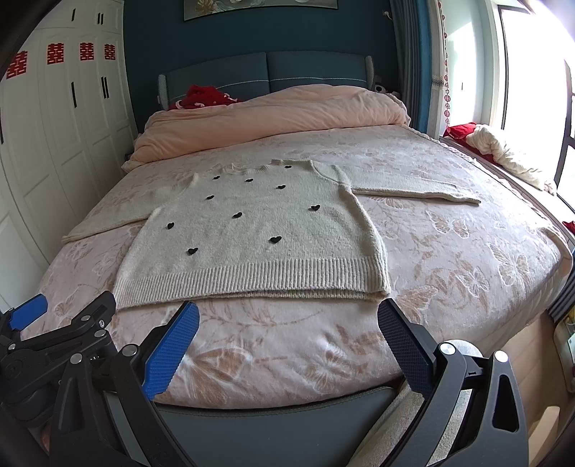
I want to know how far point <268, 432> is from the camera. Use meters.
Approximately 0.179 meters.
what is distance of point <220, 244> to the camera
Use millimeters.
About 385 millimeters.
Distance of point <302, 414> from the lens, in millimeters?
Estimated at 198 millimeters.
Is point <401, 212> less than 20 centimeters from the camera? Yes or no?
no
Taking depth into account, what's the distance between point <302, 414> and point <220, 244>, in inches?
11.8 inches
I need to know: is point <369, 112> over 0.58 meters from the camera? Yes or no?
yes
